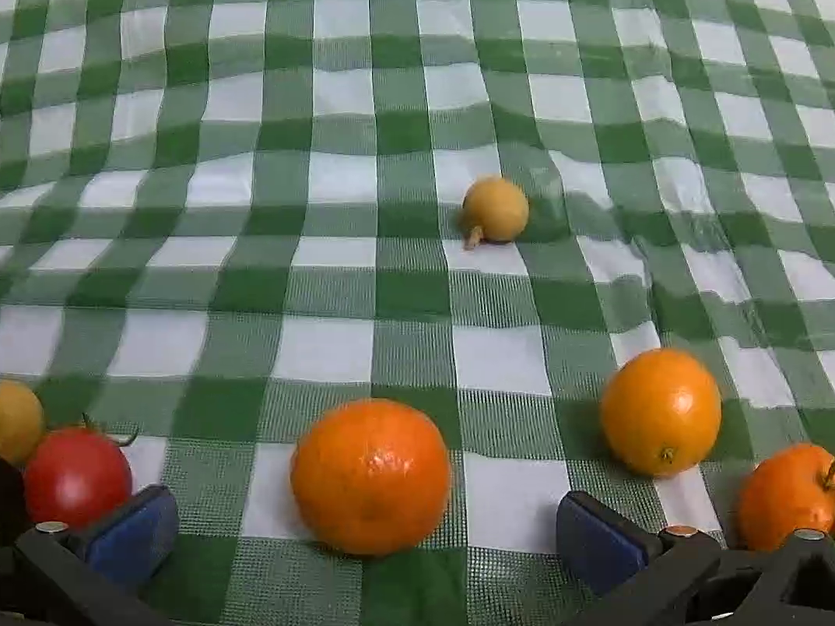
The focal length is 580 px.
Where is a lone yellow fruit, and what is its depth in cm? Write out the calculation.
Location: (497, 211)
Endpoints: (459, 214), (529, 205)
Span in the image = √((529 − 459)² + (214 − 205)²) = 71 px
True span ≈ 3.1 cm
Distance from the camera = focal length × true span ÷ span in the image = 580 × 3.1 ÷ 71 = 25.3 cm
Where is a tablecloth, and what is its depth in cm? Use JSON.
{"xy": [375, 71], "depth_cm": 29.2}
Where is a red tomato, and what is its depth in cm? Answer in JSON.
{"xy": [77, 477], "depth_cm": 13.9}
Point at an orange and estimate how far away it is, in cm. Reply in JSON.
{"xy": [371, 476], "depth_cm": 12.8}
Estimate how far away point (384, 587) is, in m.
0.136
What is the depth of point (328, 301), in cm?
21.7
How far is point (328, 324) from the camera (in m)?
0.209
